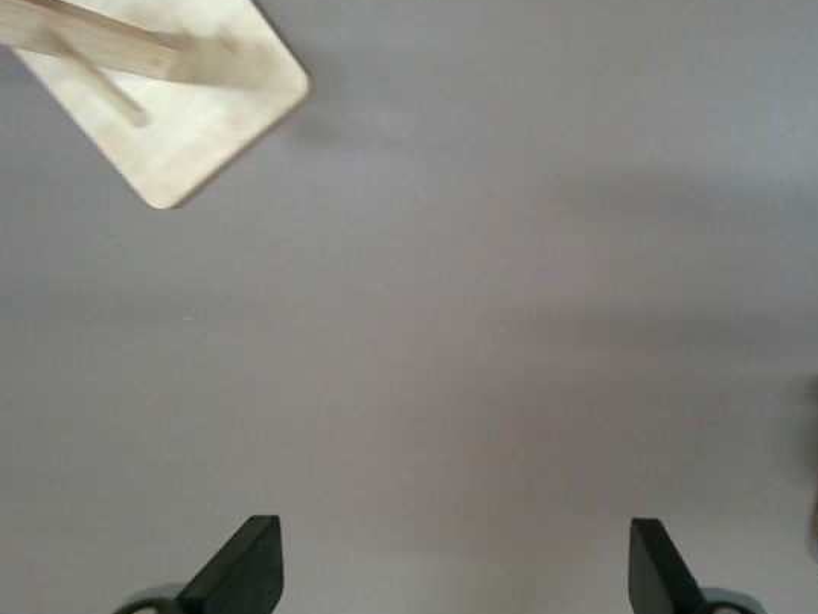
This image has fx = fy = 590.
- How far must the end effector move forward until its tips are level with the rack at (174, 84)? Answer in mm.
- 282 millimetres
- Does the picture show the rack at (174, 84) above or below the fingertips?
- Above
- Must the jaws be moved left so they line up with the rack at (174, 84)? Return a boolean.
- True
